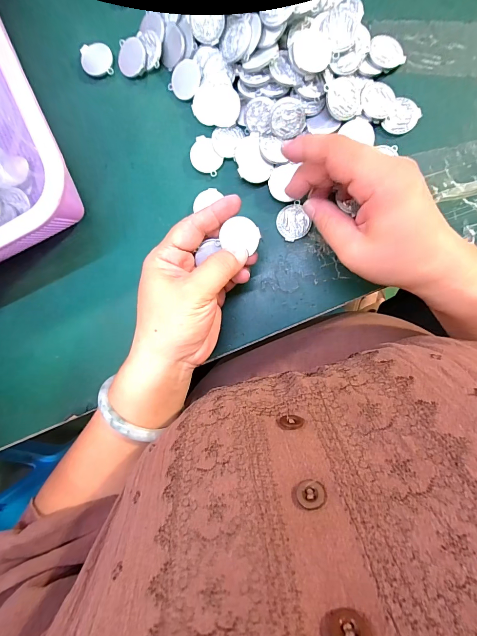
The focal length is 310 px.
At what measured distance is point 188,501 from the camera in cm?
14.8

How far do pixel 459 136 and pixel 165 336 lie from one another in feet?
0.932

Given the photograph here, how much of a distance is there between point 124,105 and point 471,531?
0.379 metres

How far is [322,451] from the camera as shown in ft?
0.494

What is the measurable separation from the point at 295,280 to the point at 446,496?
182 millimetres

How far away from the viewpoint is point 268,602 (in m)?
0.113

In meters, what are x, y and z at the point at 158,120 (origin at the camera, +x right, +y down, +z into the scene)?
(-0.073, -0.182, 0.283)

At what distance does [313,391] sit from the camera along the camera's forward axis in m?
0.182

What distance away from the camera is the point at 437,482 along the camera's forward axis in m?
0.129

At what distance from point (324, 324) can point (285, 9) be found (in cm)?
25.0

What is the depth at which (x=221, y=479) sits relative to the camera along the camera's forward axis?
15.1 centimetres

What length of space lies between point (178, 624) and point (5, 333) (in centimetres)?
29.5

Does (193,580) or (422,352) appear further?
(422,352)

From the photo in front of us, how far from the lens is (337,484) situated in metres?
0.139

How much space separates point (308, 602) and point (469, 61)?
14.85 inches

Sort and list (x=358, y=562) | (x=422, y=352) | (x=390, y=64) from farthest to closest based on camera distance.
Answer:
(x=390, y=64) > (x=422, y=352) > (x=358, y=562)

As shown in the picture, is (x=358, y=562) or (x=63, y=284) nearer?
(x=358, y=562)

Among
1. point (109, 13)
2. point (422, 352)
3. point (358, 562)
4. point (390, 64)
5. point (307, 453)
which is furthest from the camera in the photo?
point (109, 13)

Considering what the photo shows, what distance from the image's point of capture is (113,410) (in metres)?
0.220

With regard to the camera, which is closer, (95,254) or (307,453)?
(307,453)

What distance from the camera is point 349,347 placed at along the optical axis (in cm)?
26.7

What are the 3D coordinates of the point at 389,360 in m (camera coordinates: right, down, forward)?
(0.092, 0.026, 0.188)

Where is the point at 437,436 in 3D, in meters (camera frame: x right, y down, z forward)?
(0.090, 0.054, 0.140)
